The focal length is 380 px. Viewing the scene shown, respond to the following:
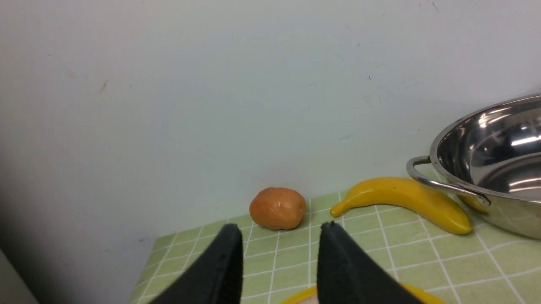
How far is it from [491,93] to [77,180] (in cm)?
54.8

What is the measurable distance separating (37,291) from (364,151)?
571 millimetres

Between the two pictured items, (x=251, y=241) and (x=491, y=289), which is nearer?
(x=491, y=289)

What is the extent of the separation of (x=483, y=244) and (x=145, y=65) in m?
0.41

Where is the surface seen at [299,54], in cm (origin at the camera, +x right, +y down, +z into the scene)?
(3.2, -11.9, 44.5)

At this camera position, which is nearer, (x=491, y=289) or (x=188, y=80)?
(x=491, y=289)

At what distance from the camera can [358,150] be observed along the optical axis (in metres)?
0.49

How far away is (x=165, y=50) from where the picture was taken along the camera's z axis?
0.45m

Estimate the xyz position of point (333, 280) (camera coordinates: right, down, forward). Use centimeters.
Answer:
(1.5, 3.1, 9.6)

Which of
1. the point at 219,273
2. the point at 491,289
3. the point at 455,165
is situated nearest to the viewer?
the point at 219,273

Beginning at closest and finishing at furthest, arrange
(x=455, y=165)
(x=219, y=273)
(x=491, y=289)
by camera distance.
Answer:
1. (x=219, y=273)
2. (x=491, y=289)
3. (x=455, y=165)

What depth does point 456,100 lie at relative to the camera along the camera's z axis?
0.46 m

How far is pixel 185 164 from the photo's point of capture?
0.52 m

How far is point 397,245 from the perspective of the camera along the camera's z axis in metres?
0.39

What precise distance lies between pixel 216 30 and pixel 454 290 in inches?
14.03

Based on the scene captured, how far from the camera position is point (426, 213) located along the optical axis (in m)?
0.41

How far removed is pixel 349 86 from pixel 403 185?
13.2cm

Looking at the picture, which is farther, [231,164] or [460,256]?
[231,164]

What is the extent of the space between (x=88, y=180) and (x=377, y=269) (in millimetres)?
526

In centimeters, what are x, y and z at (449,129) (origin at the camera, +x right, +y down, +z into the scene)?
(20.4, -3.1, 44.1)

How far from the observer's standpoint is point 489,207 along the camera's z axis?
1.077 ft

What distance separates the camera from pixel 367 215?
45.7cm

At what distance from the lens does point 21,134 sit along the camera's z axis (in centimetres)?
50.7
